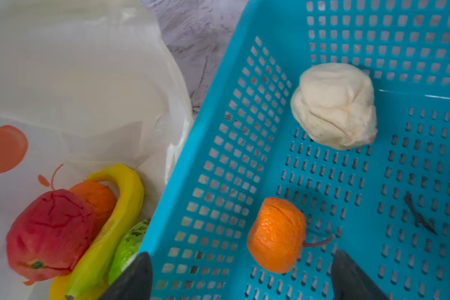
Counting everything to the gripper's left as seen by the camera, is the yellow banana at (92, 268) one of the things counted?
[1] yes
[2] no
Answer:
[1] yes
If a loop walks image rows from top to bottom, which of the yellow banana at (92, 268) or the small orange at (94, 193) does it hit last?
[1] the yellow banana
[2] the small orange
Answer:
[1] the yellow banana
